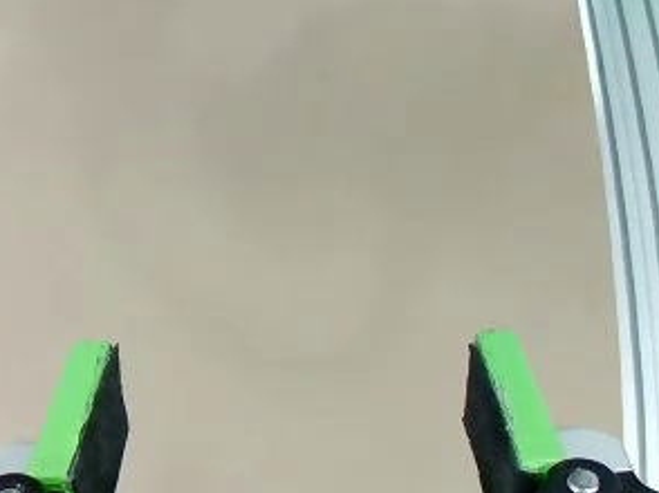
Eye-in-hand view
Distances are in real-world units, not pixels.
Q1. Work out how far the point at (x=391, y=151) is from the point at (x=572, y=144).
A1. Close to 124 mm.

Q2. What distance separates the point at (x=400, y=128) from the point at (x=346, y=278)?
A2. About 113 mm apart.

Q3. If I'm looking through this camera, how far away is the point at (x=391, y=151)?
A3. Its depth is about 542 mm.

